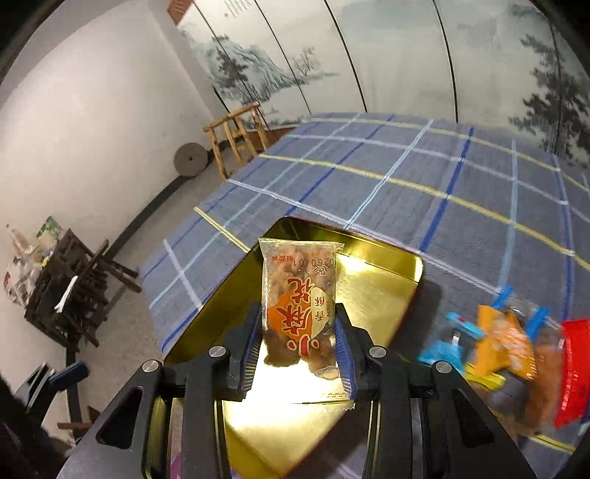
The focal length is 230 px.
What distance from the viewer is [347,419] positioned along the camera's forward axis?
5.87 inches

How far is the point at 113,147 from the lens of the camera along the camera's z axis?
189.7cm

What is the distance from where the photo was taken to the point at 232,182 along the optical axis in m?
0.52

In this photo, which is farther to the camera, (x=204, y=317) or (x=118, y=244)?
(x=118, y=244)

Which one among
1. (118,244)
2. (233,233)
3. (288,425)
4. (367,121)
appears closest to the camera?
(288,425)

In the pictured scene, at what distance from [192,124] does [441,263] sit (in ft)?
10.62

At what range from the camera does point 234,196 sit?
464mm

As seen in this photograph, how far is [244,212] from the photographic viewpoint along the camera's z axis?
0.41 m

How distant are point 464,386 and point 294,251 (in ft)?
0.34

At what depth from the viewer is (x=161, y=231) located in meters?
2.11

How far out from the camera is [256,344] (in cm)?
9.3

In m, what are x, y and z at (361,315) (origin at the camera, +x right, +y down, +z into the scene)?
(0.063, 0.064, 0.208)

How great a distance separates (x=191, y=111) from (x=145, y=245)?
183.8 centimetres

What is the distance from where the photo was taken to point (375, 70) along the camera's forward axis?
77.7 centimetres

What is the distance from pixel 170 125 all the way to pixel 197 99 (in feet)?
1.66

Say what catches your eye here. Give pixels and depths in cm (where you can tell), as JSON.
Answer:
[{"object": "gold tin", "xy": [384, 265], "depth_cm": 22.1}, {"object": "plaid-covered desk", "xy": [461, 206], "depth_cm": 23.7}, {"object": "clear snack packet", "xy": [299, 302]}]

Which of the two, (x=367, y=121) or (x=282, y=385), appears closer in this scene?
(x=282, y=385)

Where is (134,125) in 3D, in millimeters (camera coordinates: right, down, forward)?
(-2008, -1542, 1965)
